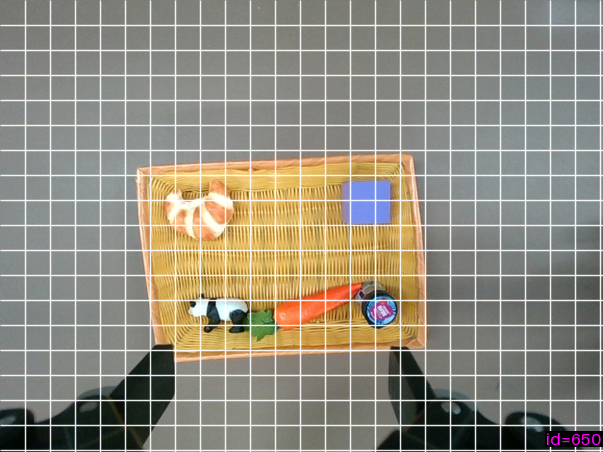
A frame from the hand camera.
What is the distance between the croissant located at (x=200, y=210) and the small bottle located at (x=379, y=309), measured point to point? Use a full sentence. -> Taking depth into account, the croissant located at (x=200, y=210) and the small bottle located at (x=379, y=309) are 11.4 inches apart.
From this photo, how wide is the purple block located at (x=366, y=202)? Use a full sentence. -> A gripper closing on the purple block located at (x=366, y=202) needs an opening of about 2.7 inches.
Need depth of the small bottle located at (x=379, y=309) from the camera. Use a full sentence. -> The range from the camera to the small bottle located at (x=379, y=309) is 19.7 inches.
